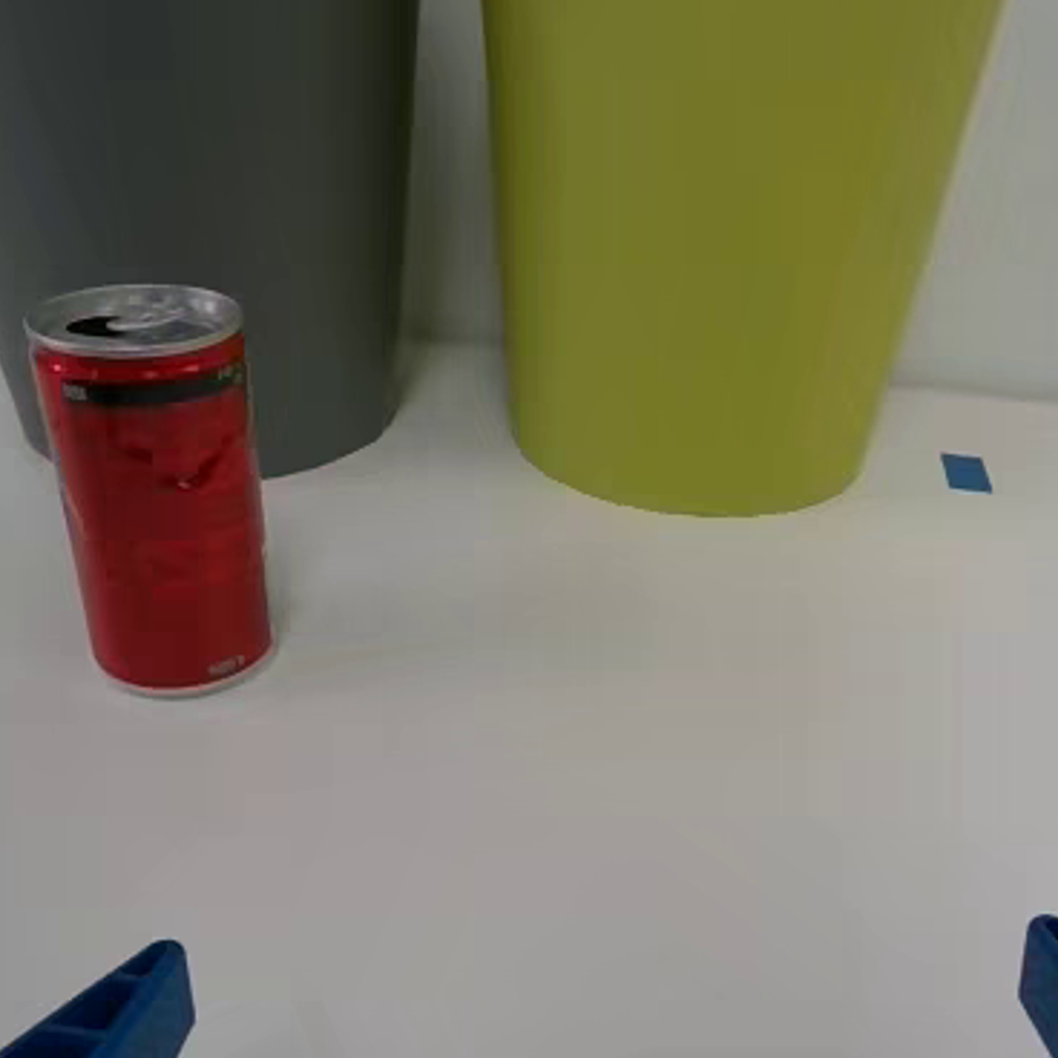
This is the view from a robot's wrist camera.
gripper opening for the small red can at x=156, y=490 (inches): 2.0
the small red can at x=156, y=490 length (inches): 4.4
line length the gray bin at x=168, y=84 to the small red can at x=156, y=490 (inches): 6.0
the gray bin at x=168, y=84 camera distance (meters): 0.351
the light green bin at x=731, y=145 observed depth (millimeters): 361
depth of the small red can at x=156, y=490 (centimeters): 28.6
